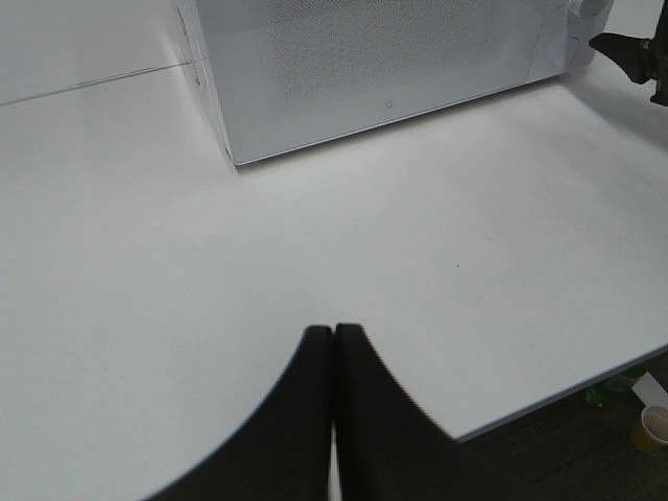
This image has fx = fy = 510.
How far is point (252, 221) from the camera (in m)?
0.494
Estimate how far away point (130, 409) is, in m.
0.373
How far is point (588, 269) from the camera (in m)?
0.442
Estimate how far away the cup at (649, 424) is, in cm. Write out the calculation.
Actual size ≈ 9.8 cm
Opposite edges: (649, 406), (649, 451)
Size in pixels = 451 - 406 = 45 px
Depth = focal length · actual size / size in pixels = 510 · 9.8 / 45 = 111.1 cm
